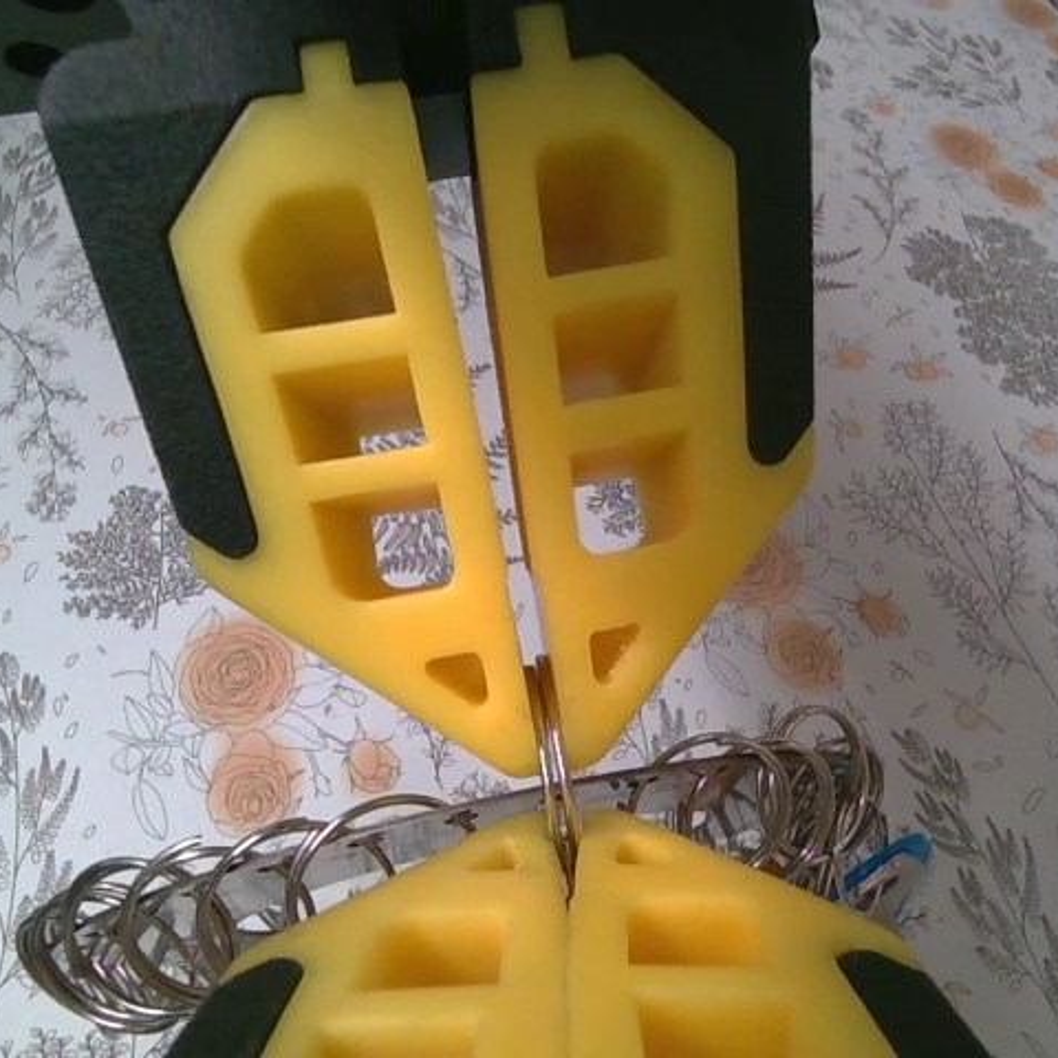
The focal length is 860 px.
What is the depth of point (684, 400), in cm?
7.5
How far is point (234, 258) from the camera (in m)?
0.07
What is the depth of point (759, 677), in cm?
31.7
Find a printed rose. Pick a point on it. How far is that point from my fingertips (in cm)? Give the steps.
Where the fingertips would meet: at (566, 856), depth ≈ 9.3 cm
Printed rose: at (236, 671), depth ≈ 29.7 cm
Ahead = object depth - fingertip depth = 29.7 - 9.3 = 20.4 cm
Right of the fingertips ≈ -11.1 cm
Down from the fingertips ≈ 1.4 cm
Straight-line distance = √(ahead² + right² + down²) = √(20.4² + (-11.1)² + 1.4²) = 23.3 cm
